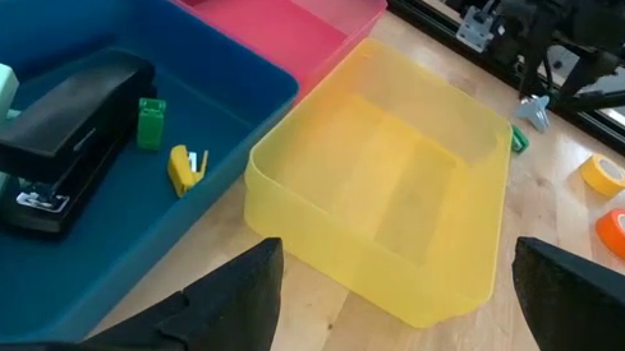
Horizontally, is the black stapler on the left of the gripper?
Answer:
Yes
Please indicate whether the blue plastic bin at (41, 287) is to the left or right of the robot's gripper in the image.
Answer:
left
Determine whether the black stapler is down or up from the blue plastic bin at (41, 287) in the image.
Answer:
up
